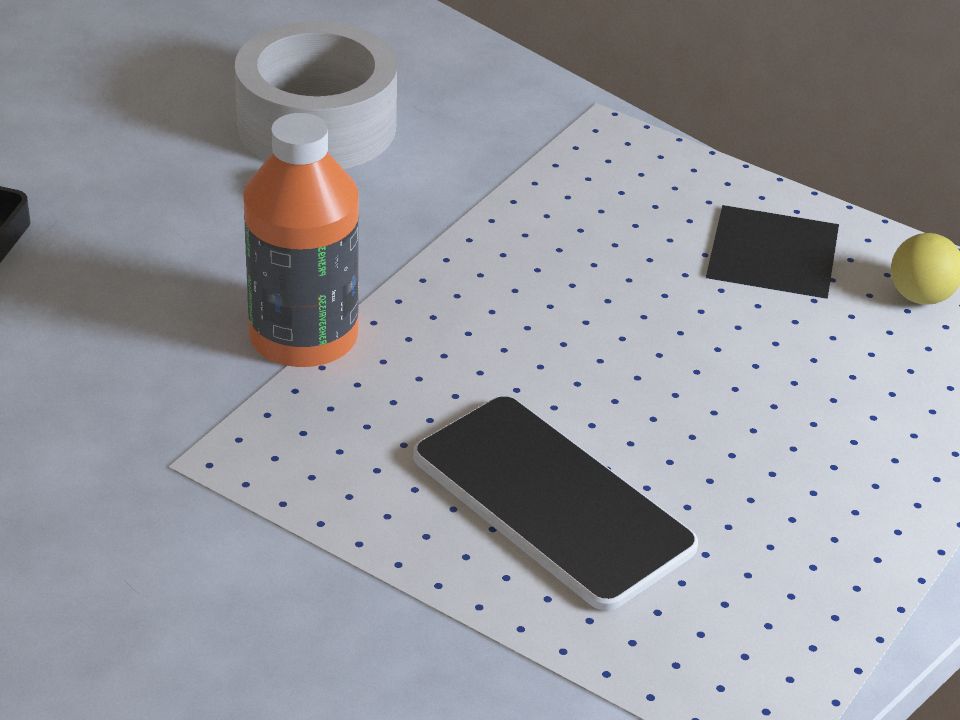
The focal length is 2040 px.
- Estimate the distance between the camera and the point at column 283, row 291. Report lengths in centimeters.
= 112.4
- I need the actual distance from the ball seen at column 926, row 268 to the point at column 569, row 504, not the on-screen one. Report lengths in centimeters.
= 28.1
- So how far away from us is the bottle seen at column 302, row 248 in this picture? Report lengths in centimeters.
= 110.3
- In terms of depth, which comes first from the camera: the ball seen at column 926, row 268 or the point at column 833, row 189?
= ball seen at column 926, row 268
- How much is the distance from the phone seen at column 556, row 502 to the point at column 833, row 189? Report lengths in centimeters.
= 62.9
- How far off is the phone seen at column 556, row 502 from whoever took this picture? Report lengths in centimeters.
= 107.1
